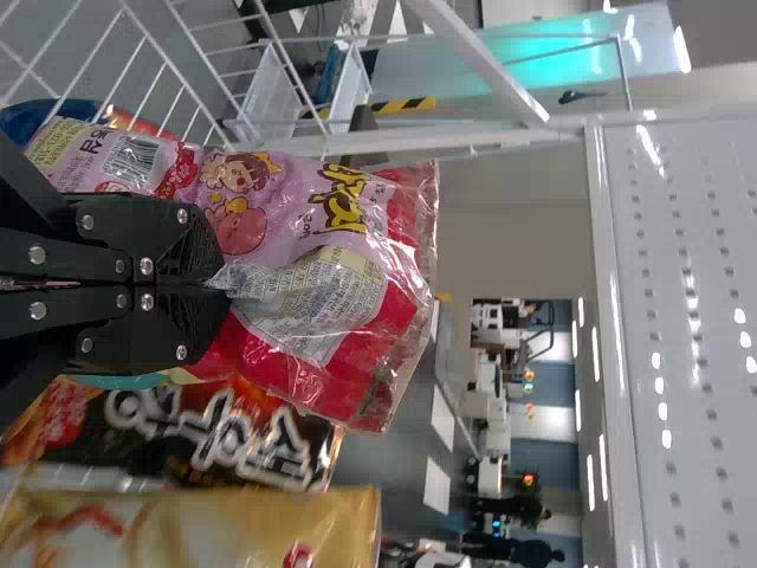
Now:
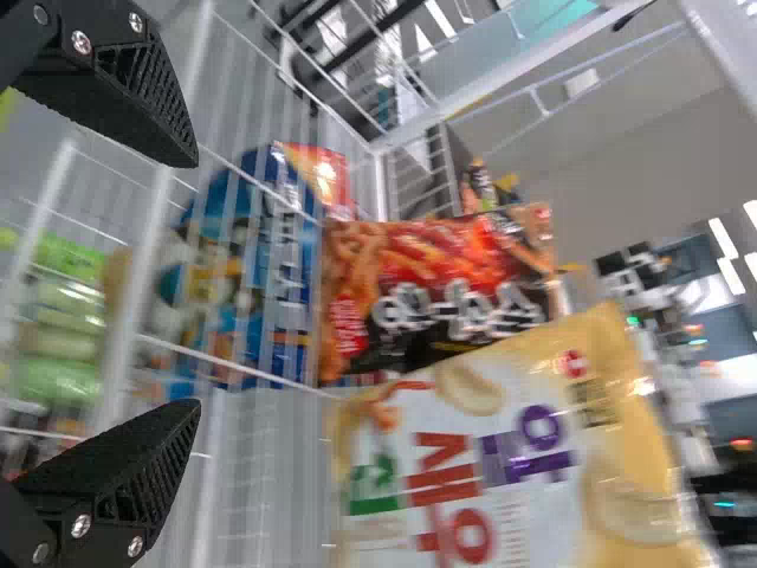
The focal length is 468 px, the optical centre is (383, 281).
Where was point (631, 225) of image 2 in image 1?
[507, 279]
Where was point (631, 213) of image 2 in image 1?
[510, 269]
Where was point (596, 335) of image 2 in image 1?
[337, 535]
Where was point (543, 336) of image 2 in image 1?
[280, 513]
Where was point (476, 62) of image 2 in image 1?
[431, 67]
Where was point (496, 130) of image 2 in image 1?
hidden
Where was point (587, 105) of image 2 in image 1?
[510, 158]
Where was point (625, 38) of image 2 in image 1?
[563, 111]
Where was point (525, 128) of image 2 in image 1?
[449, 154]
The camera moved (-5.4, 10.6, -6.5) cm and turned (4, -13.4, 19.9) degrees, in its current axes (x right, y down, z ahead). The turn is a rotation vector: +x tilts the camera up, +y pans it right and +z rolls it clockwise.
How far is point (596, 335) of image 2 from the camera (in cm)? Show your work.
Same point in image 1: (337, 535)
Lens distortion: small
Corrected for the turn = (337, 535) rotated by (-4, 13.4, -19.9) degrees = (547, 567)
Shift in y = 567 - 335 = 232 px
Pixels from centre = 567 - 281 = 286 px
Depth = (focal length * move down - pixels from centre * move ahead) / shift = (468 * 10.6 - 286 * (-6.5)) / 232 = (4960.8 - (-1859)) / 232 = 6819.8 / 232 = 29.4 cm
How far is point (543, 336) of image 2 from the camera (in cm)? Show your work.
Same point in image 1: (280, 513)
Lens distortion: small
Corrected for the turn = (280, 513) rotated by (-4, 13.4, -19.9) degrees = (480, 557)
Shift in y = 557 - 336 = 221 px
Pixels from centre = 557 - 281 = 276 px
Depth = (focal length * move down - pixels from centre * move ahead) / shift = (468 * 10.6 - 276 * (-6.5)) / 221 = (4960.8 - (-1794)) / 221 = 6754.8 / 221 = 30.6 cm
